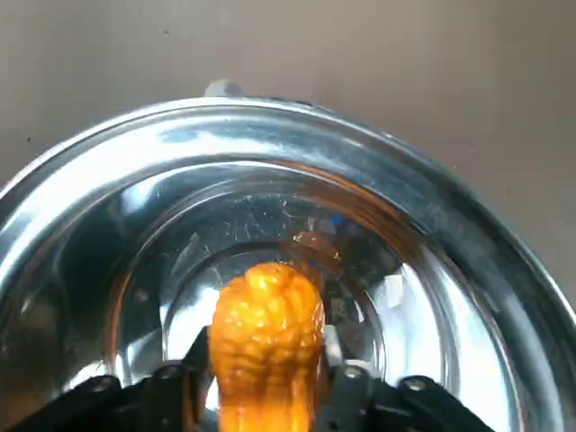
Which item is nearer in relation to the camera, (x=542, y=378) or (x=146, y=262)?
(x=542, y=378)

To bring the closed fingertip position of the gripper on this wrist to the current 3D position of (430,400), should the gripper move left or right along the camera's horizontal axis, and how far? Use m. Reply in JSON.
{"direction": "right", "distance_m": 0.047}

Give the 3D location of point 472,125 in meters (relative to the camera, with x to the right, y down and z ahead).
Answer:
(0.122, -0.061, 0.229)

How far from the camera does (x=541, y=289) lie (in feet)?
0.428

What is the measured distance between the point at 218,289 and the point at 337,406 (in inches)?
3.27

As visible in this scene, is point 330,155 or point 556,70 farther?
point 556,70

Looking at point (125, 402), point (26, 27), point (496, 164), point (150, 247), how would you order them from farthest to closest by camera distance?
point (26, 27) > point (496, 164) > point (150, 247) > point (125, 402)

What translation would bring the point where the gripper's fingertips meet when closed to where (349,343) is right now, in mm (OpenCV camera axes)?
(47, 25, 64)

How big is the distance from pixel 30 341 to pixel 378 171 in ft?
0.586

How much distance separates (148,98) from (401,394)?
0.840 ft

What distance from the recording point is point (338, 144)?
0.476ft

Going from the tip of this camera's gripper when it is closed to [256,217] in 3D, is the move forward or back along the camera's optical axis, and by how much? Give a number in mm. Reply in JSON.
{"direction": "forward", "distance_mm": 50}

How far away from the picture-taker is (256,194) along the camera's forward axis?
0.623ft

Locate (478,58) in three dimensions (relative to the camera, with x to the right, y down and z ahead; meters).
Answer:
(0.125, -0.105, 0.229)

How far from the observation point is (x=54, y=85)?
10.75 inches

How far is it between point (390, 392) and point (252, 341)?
45 millimetres

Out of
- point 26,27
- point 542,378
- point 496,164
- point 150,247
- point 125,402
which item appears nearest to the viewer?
point 125,402

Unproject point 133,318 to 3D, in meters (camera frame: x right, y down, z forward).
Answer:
(-0.091, 0.059, 0.204)

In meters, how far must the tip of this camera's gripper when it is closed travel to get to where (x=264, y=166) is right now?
0.078

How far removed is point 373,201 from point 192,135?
0.086m

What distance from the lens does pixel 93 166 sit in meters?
0.143

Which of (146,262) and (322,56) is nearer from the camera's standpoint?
(146,262)

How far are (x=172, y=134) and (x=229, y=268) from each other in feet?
0.313

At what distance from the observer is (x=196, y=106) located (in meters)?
0.141

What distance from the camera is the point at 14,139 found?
27.8 centimetres

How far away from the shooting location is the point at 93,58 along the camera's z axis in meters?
0.268

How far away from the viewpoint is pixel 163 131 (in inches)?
5.61
